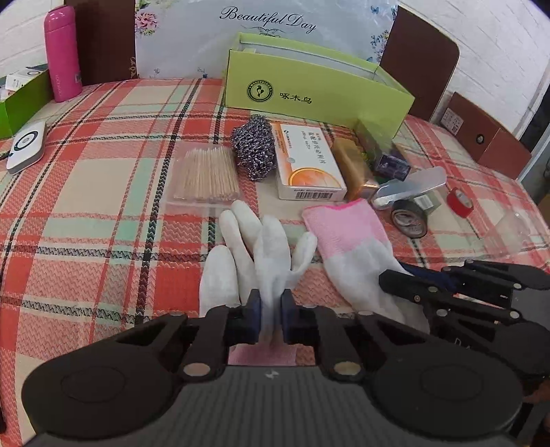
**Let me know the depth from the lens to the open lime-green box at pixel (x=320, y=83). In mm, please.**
About 298 millimeters from the camera.

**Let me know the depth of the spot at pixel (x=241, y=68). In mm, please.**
About 279 millimeters from the camera.

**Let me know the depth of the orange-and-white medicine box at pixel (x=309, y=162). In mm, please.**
About 252 millimeters from the camera.

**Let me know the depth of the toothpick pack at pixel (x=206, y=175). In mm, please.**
About 232 millimeters from the camera.

